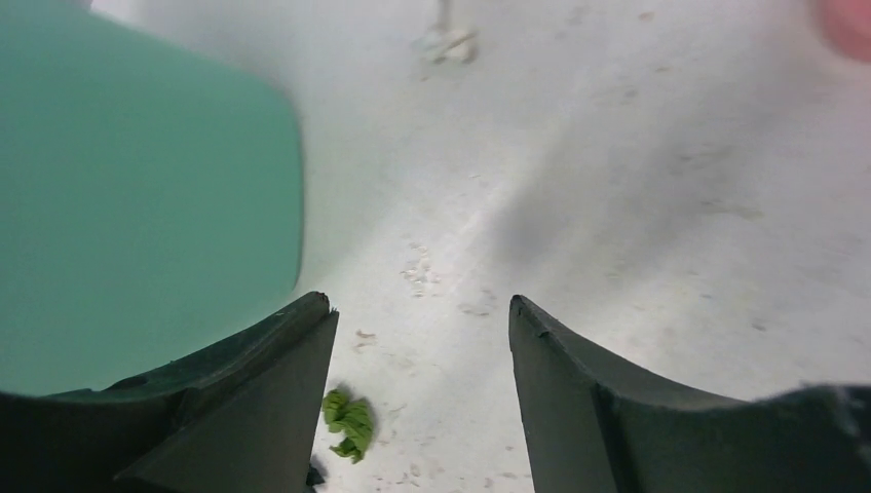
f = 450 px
How far forward must the end effector still travel before its fingertips come level with the green scrap near (350,423) (centimetres)? 2.4
Relative to the gripper, how far over to the left or right is the green scrap near (350,423) (centimetres)? left 5.4
